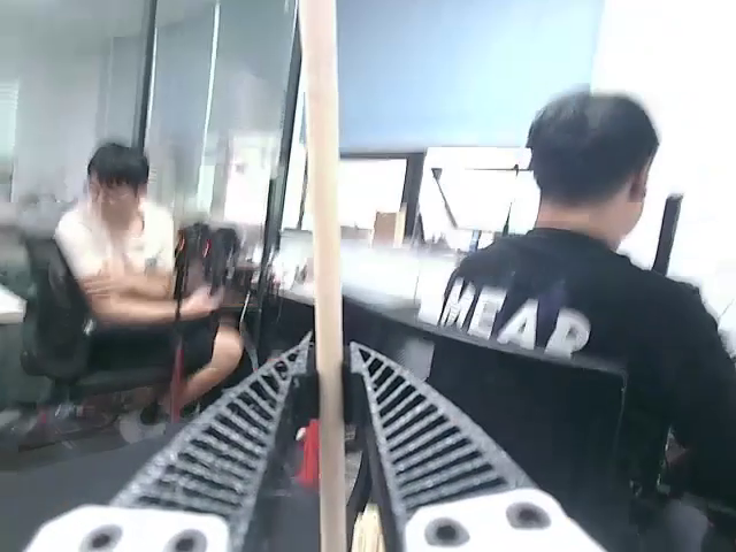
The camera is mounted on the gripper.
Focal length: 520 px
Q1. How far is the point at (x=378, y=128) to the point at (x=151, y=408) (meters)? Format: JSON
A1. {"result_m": 1.6}

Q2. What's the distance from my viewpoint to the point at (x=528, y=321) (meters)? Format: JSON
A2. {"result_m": 0.7}

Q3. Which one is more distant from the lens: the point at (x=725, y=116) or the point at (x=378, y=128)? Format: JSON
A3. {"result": "point at (x=378, y=128)"}

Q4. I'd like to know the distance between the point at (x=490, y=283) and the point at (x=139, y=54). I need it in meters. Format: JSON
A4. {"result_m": 2.3}

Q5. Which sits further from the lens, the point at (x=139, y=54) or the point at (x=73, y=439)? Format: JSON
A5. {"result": "point at (x=139, y=54)"}

